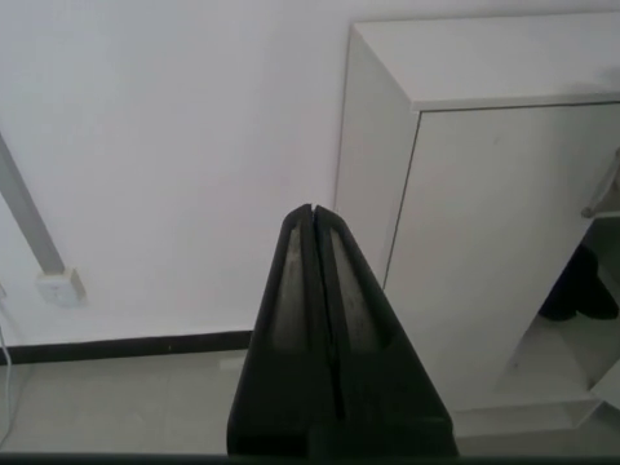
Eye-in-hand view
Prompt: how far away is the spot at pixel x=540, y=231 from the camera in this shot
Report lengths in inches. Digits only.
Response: 18.7

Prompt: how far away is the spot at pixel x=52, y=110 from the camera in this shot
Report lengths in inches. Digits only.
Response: 22.5

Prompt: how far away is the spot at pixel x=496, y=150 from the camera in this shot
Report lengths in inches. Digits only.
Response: 15.4

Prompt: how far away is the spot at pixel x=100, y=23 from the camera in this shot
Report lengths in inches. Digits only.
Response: 20.2

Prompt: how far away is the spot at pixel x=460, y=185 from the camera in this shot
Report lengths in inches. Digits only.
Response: 16.0

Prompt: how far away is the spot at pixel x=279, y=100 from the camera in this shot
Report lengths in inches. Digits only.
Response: 23.9

